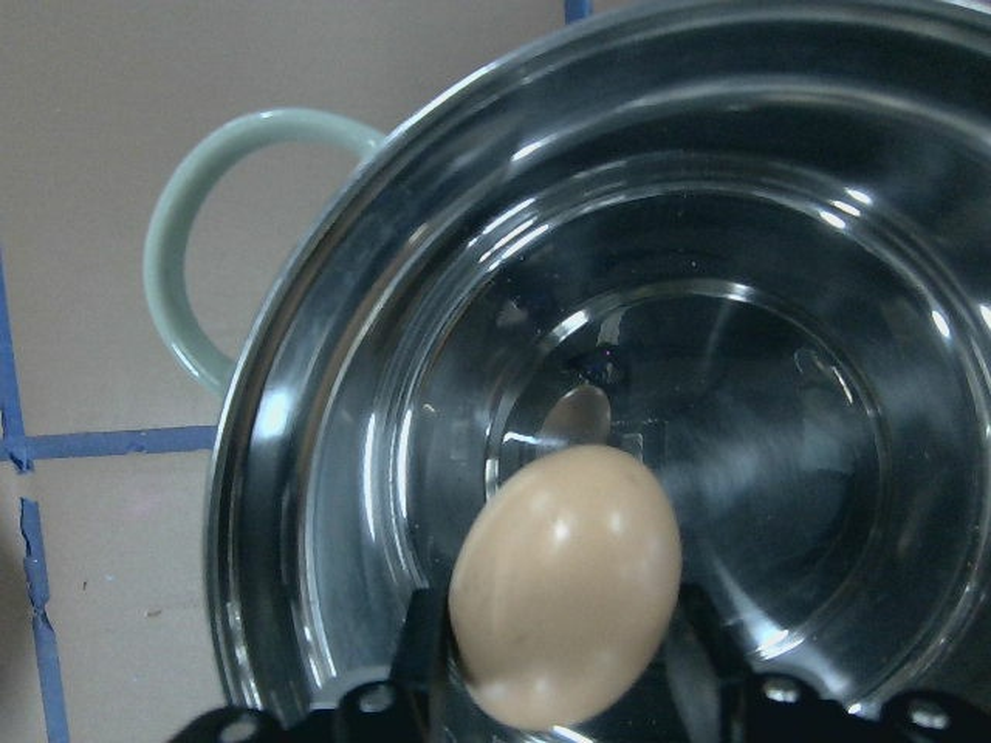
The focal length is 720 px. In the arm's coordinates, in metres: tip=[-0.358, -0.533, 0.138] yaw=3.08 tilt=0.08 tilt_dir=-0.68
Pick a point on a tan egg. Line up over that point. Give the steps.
Tan egg: pixel (564, 590)
Going straight down, the gripper lands at: (555, 630)
Offset right in the picture ~ 0.002 m
Offset up in the picture ~ 0.015 m
Picture right, in the arm's axes = (cos(yaw), sin(yaw)) = (cos(3.08), sin(3.08)) = (-0.998, 0.062)
Picture up, in the arm's axes = (-sin(yaw), cos(yaw)) = (-0.062, -0.998)
Move = offset right * picture right + offset up * picture up = 0.002 * (-0.998, 0.062) + 0.015 * (-0.062, -0.998) = (-0.003, -0.015) m
Goal = tip + move = (-0.358, -0.533) + (-0.003, -0.015) = (-0.361, -0.548) m
Length of the move = sqrt((-0.003)**2 + (-0.015)**2) = 0.015 m
Lined up before moving (within 0.02 m)? 0.015 < 0.02, so yes
